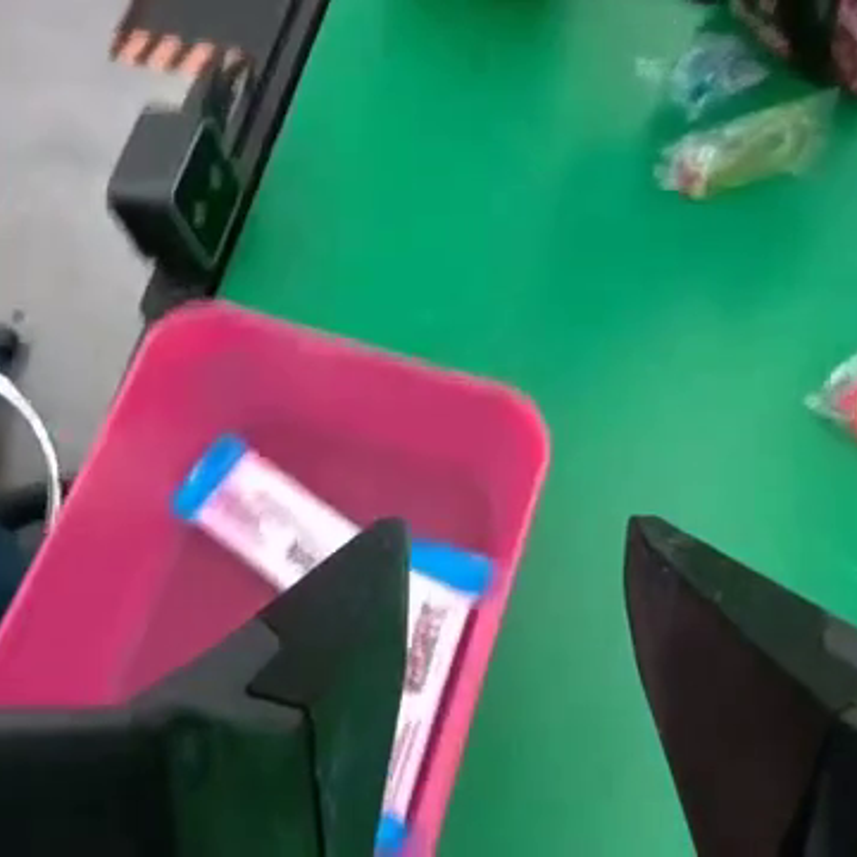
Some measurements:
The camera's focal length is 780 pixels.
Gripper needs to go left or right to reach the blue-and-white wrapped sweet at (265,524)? left
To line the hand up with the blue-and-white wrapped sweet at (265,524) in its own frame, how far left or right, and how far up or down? left by 7.3 cm; down by 7.0 cm
